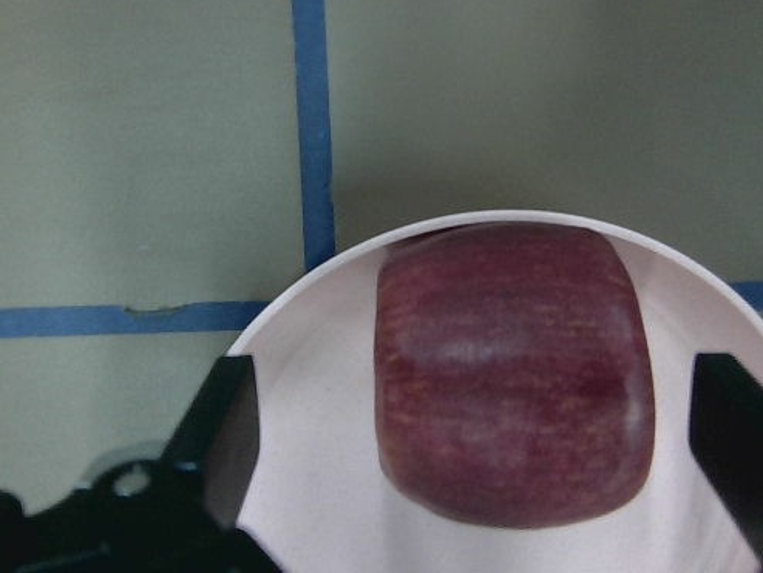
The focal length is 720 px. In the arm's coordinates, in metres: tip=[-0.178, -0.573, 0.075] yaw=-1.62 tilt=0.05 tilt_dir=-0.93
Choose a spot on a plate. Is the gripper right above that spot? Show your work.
Plate: at (323, 510)
Where the gripper would land: (472, 374)
Gap right in the image ≈ -0.043 m
Gap up in the image ≈ -0.075 m
Image right, in the arm's axes = (cos(yaw), sin(yaw)) = (cos(-1.62), sin(-1.62)) = (-0.049, -0.999)
Image up, in the arm's axes = (-sin(yaw), cos(yaw)) = (0.999, -0.049)
Move = gap right × image right + gap up × image up = -0.043 × (-0.049, -0.999) + (-0.075) × (0.999, -0.049) = (-0.073, 0.047) m
Target = tip + move = (-0.178, -0.573) + (-0.073, 0.047) = (-0.251, -0.526) m
Distance to move = √((-0.073)² + 0.047²) = 0.087 m
Lined up (within 0.02 m)? 0.087 ≥ 0.02, so no
